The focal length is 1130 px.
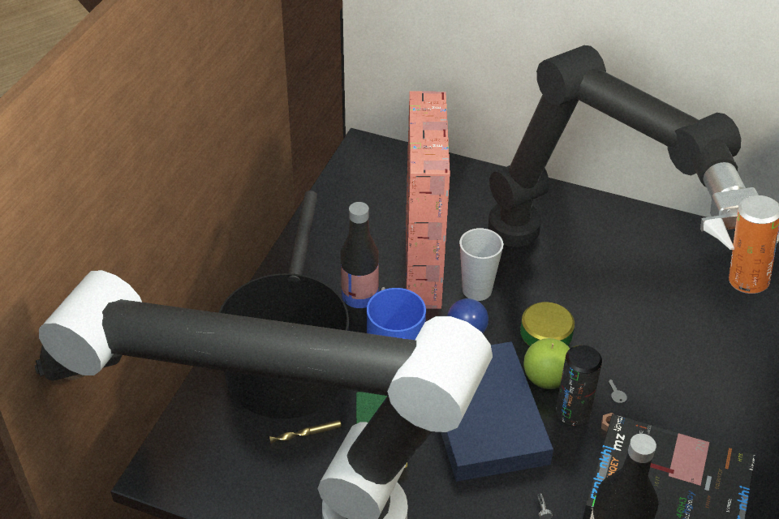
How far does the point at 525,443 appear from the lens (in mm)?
1637

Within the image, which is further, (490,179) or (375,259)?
(490,179)

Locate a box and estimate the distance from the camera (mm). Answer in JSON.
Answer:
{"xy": [499, 424], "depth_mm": 1660}

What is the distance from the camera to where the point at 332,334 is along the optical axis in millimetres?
1318

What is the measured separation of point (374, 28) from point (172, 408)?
776 mm

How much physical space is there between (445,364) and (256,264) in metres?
1.135

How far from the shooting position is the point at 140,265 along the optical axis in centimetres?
183.9

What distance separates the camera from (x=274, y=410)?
1.699 m

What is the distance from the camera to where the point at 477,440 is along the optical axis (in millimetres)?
1639

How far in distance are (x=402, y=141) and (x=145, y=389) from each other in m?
0.677

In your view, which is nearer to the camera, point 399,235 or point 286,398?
point 286,398

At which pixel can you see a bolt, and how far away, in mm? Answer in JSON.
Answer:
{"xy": [544, 511], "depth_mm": 1581}

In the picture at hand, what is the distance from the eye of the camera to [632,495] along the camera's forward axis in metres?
1.359

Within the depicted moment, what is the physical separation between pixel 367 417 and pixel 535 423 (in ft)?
0.810

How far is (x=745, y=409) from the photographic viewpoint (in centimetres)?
173.3

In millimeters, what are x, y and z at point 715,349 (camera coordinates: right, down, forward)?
(526, 146, 1818)

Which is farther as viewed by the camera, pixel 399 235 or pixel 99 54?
pixel 399 235

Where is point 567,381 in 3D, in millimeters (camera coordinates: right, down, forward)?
(260, 178, 1645)

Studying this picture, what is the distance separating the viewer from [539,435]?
5.400ft
